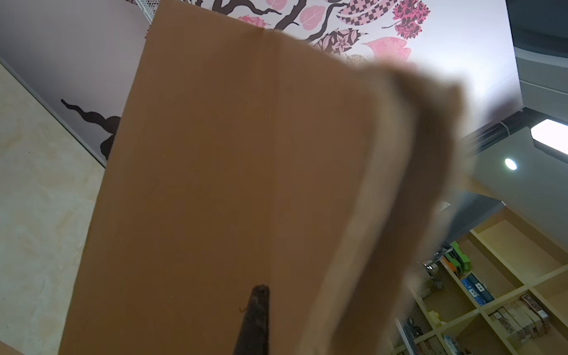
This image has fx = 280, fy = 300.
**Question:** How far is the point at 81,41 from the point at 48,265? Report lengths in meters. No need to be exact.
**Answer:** 0.40

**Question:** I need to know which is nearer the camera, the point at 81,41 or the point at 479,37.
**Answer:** point at 81,41

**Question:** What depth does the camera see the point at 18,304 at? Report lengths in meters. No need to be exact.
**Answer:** 0.35

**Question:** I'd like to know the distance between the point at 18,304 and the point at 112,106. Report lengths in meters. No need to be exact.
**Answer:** 0.39

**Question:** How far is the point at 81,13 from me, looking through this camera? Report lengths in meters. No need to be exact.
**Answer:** 0.49

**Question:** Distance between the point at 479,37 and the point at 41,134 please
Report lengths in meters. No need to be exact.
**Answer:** 0.94

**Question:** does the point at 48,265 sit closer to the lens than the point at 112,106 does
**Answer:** yes

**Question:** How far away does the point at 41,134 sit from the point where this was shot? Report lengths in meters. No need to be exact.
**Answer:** 0.48

